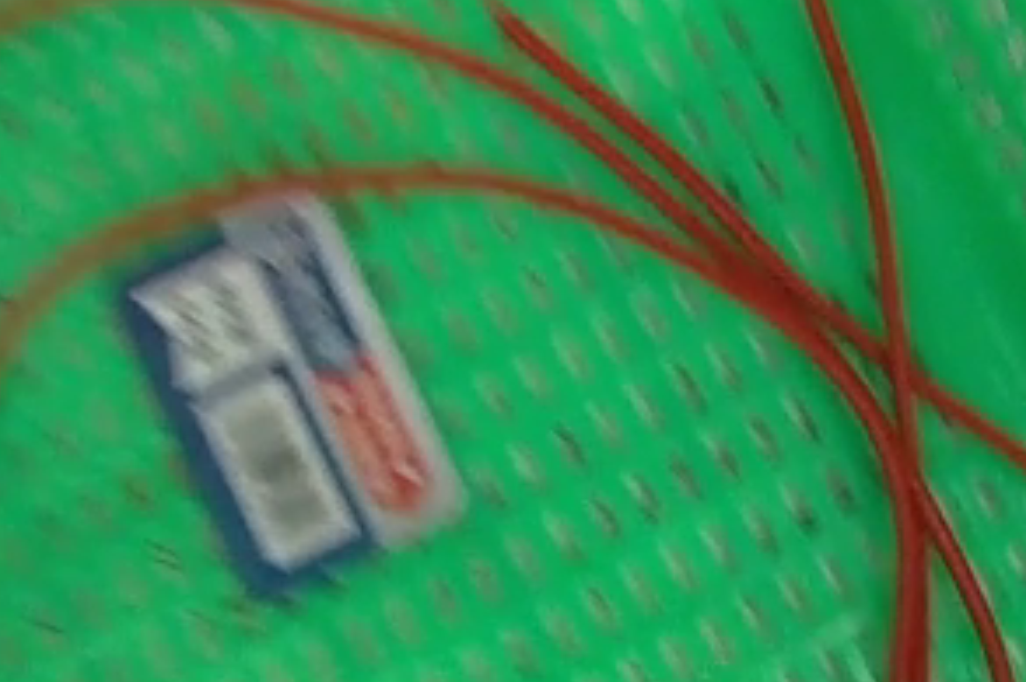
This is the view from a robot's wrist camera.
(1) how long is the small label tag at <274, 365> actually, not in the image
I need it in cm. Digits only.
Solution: 5.2
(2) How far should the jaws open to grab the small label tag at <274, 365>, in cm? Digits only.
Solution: 3.4
